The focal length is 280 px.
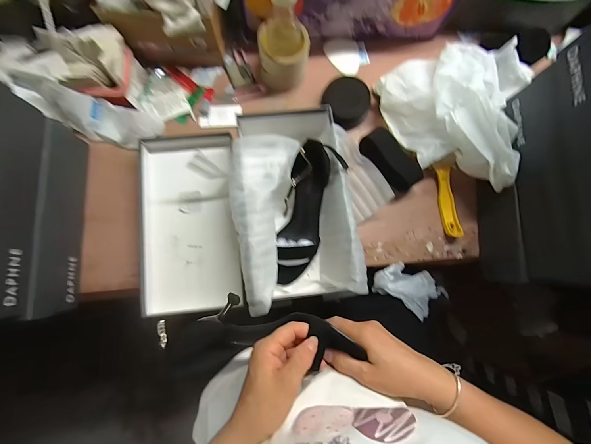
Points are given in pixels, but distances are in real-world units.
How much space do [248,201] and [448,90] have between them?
36.8 cm

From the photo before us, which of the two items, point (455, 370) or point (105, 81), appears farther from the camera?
point (105, 81)

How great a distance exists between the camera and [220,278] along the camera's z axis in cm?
50.2

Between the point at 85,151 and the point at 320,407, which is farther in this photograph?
the point at 85,151

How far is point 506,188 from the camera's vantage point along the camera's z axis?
0.459 meters

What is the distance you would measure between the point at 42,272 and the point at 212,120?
36.0 cm

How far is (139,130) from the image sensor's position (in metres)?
0.498

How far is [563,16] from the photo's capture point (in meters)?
0.538

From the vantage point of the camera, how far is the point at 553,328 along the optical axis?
102.9 cm

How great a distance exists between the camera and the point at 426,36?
564 millimetres

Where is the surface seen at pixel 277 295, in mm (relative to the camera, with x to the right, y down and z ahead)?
(-32, 125, 479)

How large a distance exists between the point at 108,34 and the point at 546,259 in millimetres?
747

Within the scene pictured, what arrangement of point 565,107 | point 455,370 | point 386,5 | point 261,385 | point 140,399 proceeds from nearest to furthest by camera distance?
point 261,385
point 455,370
point 565,107
point 386,5
point 140,399

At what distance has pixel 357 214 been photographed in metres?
0.509

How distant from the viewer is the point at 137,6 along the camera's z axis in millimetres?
467

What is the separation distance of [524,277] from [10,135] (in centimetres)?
75.8

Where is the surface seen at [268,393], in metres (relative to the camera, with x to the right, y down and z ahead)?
(-0.026, 0.164, 0.268)

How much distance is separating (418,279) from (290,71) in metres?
0.452

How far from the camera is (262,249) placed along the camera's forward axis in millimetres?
408

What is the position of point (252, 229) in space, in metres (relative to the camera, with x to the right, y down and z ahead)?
(-0.063, 0.011, 0.406)

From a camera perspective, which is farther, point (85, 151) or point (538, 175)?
point (85, 151)

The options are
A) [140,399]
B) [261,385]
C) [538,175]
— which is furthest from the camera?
[140,399]

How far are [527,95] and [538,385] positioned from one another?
2.750 ft
